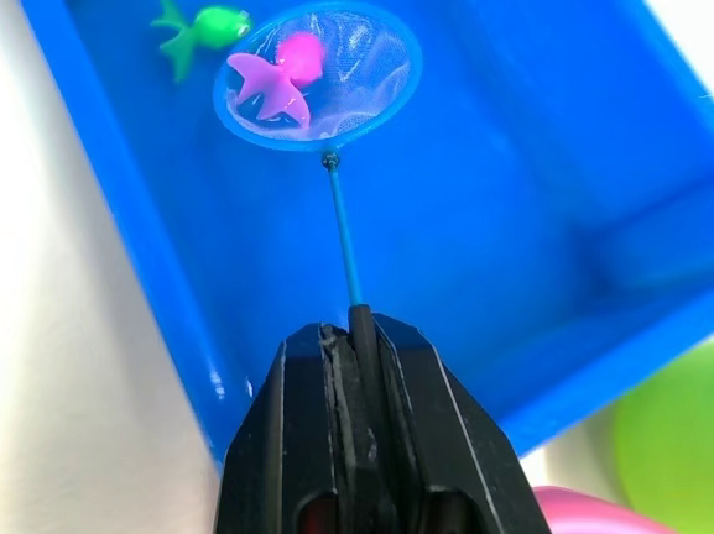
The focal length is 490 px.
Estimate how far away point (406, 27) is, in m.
0.172
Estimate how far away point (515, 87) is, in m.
0.215
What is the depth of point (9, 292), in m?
0.189
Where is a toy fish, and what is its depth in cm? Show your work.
Position in the image: (281, 80)
Edges: (231, 67), (313, 81)
Span in the image = sqrt((313 - 231)^2 + (81 - 67)^2) = 83 px
Real span ≈ 3.1 cm
Distance from the camera = focal length * real span / span in the image = 490 * 3.1 / 83 = 18.3 cm
